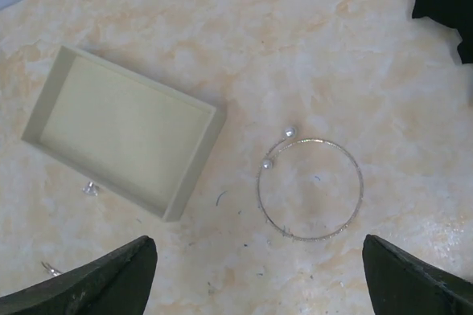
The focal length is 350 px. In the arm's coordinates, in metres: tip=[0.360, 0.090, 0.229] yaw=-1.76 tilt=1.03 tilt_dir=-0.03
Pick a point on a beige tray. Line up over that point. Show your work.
Beige tray: at (119, 126)
Spot straight below the gripper: (317, 243)
Offset right in the picture ~ -0.235 m
Offset up in the picture ~ 0.140 m
Picture right, in the arm's axes = (cos(yaw), sin(yaw)) = (cos(-1.76), sin(-1.76)) = (-0.188, -0.982)
Picture up, in the arm's axes = (-sin(yaw), cos(yaw)) = (0.982, -0.188)
Move = offset right * picture right + offset up * picture up = -0.235 * (-0.188, -0.982) + 0.140 * (0.982, -0.188) = (0.182, 0.204) m
Target = tip + move = (0.360, 0.090) + (0.182, 0.204) = (0.542, 0.294) m
Length of the move = sqrt(0.182**2 + 0.204**2) = 0.273 m
Lined up before the move (within 0.02 m)? 0.273 >= 0.02, so no
